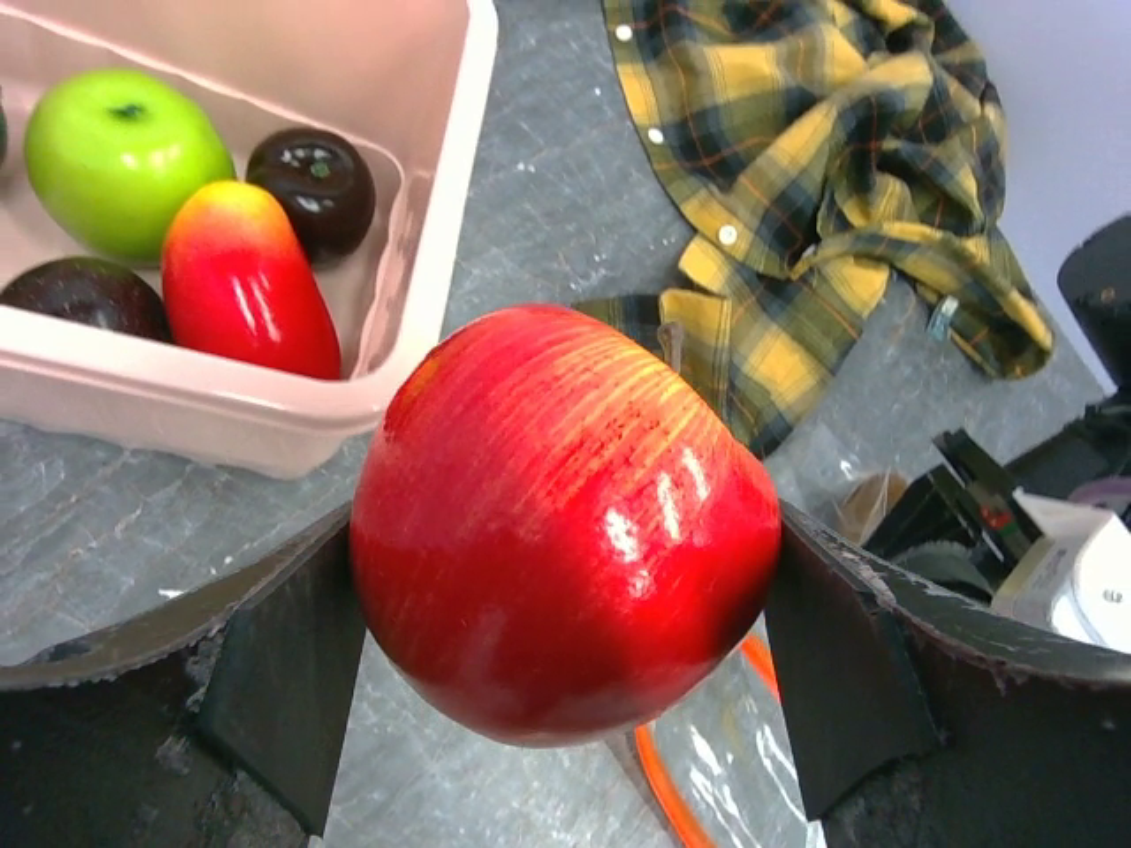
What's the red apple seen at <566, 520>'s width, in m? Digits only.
0.069
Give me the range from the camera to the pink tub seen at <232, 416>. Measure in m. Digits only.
0.193
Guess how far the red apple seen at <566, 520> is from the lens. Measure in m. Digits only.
0.103
